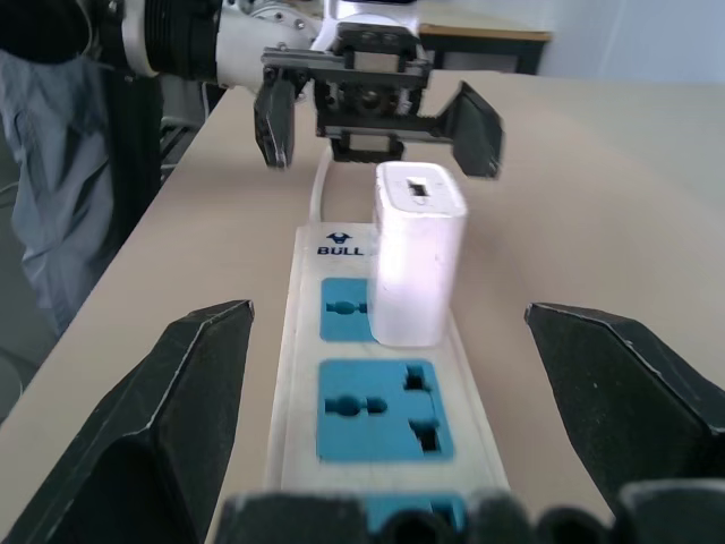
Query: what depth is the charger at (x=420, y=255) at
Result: 12.8 cm.
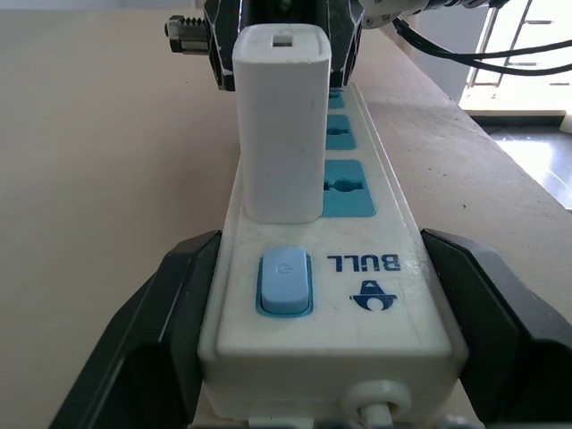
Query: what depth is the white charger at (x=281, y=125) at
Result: 8.4 cm.
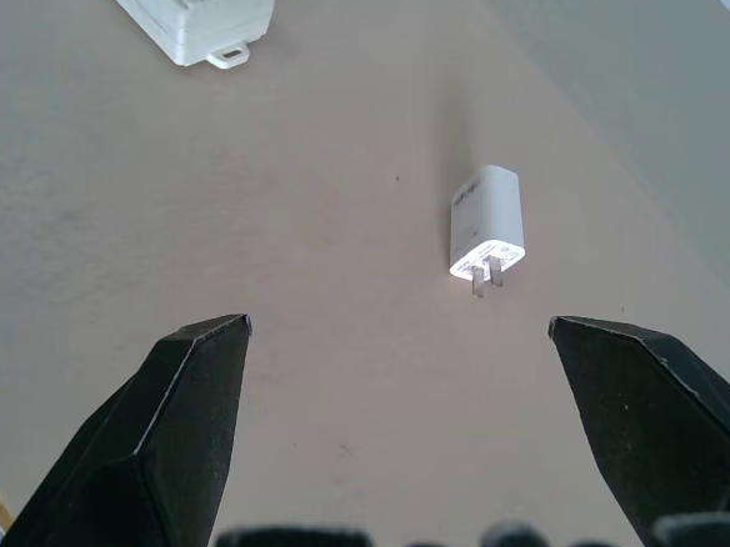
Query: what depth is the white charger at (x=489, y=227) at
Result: 23.8 cm.
